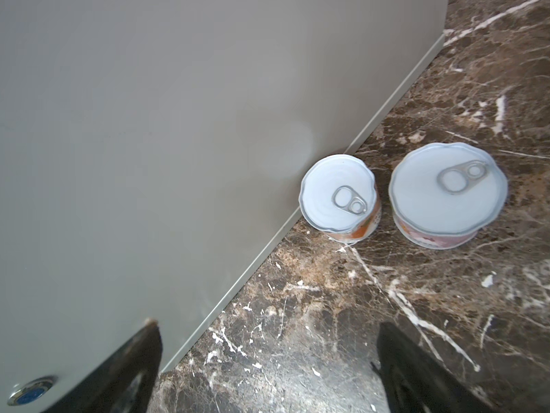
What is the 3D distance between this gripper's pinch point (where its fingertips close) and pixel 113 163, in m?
0.114

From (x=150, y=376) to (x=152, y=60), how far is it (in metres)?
0.128

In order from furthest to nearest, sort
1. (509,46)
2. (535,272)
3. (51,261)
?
(509,46) → (535,272) → (51,261)

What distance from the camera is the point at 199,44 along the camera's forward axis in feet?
0.381

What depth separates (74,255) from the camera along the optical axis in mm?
138

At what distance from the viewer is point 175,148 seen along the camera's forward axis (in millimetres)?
140

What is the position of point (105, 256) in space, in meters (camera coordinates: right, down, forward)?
(-0.114, 0.031, 0.152)

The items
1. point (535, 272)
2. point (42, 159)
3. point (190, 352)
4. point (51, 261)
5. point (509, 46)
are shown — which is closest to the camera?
point (42, 159)

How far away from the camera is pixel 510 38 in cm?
24.7

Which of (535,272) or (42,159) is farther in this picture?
(535,272)

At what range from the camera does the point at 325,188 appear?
23.3 cm

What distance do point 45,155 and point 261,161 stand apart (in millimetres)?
133

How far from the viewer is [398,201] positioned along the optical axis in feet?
0.657

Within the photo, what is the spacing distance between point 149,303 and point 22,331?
0.080 meters

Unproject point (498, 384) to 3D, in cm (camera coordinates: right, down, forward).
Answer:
(17.6, 13.1, 18.8)

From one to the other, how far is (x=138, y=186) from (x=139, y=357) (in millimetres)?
93

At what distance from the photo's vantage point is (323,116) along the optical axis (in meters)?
0.215

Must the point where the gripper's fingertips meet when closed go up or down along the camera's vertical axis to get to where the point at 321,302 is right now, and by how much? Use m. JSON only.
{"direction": "down", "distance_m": 0.052}

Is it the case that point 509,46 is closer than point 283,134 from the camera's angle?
No

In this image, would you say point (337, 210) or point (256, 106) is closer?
point (256, 106)

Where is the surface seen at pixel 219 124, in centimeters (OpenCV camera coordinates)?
(-3.6, -5.1, 15.1)

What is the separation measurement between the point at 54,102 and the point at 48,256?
8.4cm

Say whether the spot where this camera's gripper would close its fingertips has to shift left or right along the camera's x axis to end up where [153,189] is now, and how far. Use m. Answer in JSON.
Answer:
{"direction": "left", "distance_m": 0.075}

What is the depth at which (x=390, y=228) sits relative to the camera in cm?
25.2

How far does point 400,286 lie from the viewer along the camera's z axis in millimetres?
234

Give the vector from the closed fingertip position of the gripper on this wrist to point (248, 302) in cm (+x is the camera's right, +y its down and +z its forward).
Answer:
(-3.2, 6.9, 21.1)

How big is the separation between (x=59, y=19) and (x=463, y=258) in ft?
1.008
